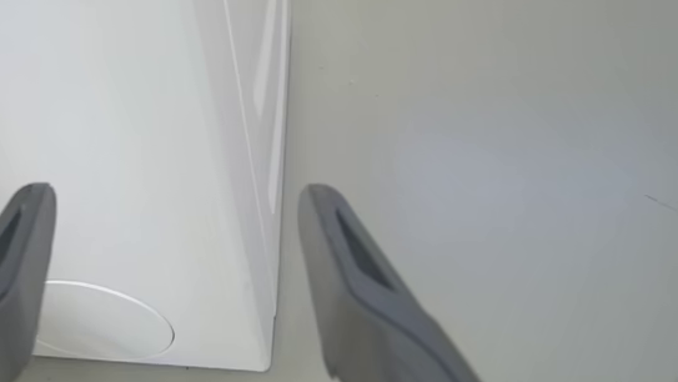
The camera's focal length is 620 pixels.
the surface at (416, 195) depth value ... 51.5 centimeters
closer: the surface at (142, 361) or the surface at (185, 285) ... the surface at (185, 285)
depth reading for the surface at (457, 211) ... 50.6 centimeters
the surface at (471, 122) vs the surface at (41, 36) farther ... the surface at (471, 122)
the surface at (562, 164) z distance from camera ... 53.2 centimeters
